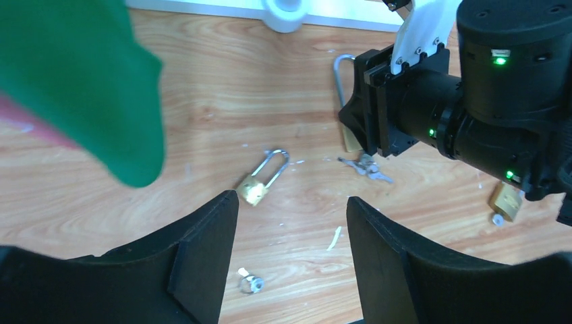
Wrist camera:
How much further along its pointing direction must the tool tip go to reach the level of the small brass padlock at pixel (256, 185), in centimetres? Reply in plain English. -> To be level with the small brass padlock at pixel (256, 185), the gripper must still advance 11.1 cm.
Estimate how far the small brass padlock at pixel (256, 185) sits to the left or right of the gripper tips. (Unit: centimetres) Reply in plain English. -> To line the gripper up with the small brass padlock at pixel (256, 185), it needs to move 4.0 cm left.
